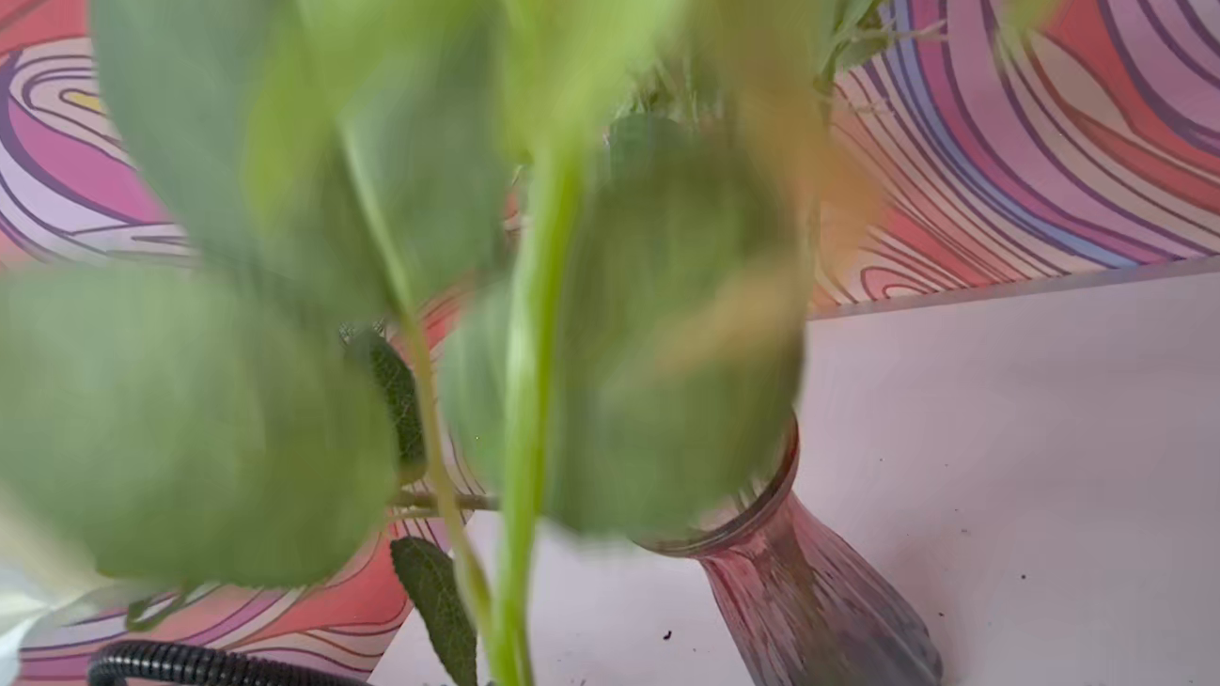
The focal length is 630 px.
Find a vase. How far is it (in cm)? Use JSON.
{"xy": [831, 637], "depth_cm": 32.5}
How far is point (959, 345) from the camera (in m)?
0.53
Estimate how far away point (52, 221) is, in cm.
63.1
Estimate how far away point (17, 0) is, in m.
0.62
